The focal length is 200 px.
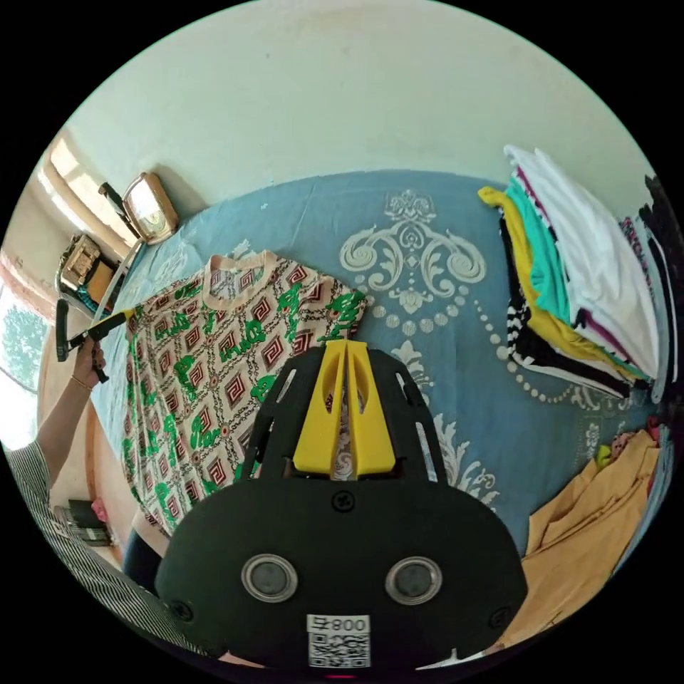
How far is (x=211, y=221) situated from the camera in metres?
0.586

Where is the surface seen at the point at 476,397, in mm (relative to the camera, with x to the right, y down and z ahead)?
(178, 67, 228)

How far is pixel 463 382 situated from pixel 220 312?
0.476m

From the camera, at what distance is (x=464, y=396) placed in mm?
233

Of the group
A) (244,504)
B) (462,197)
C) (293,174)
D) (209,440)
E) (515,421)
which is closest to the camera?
(244,504)

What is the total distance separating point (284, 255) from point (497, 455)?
523mm

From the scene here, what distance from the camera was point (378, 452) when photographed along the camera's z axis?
6.3 centimetres

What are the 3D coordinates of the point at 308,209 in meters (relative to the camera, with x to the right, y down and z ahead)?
(-0.091, -0.358, 0.439)

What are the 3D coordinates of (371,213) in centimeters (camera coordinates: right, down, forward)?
(6.2, -30.3, 38.6)

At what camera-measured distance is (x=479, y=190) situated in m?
0.338

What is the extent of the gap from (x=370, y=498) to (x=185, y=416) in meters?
0.437

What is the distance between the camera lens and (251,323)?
35.1 centimetres

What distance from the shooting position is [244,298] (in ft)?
1.245

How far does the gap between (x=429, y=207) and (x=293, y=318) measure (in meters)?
0.387

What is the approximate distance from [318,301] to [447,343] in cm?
21.3

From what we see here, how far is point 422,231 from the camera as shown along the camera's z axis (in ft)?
1.119

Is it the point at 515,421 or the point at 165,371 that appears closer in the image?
the point at 515,421

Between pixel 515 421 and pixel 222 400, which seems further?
pixel 222 400

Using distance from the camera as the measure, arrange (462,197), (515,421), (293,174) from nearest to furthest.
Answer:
(515,421) < (462,197) < (293,174)

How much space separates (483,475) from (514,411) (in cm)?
9.7

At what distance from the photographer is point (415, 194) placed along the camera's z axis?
38.4cm

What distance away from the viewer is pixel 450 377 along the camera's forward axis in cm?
24.6

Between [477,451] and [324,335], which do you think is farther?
[324,335]
